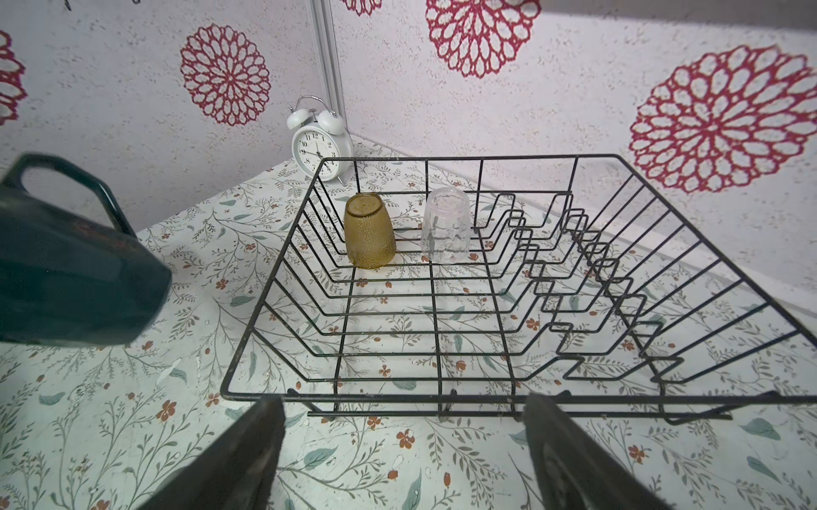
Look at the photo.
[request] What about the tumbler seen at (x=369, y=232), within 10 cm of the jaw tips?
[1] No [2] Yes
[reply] 1
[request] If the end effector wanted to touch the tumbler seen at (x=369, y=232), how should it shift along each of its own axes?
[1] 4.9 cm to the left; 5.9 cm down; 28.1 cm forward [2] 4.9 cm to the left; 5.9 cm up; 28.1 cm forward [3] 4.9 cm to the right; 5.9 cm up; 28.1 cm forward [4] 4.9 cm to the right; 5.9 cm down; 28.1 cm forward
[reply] 1
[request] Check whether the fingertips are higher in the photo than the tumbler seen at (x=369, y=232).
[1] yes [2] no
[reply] 2
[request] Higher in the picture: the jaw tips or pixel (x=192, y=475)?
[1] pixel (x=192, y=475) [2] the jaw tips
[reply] 2
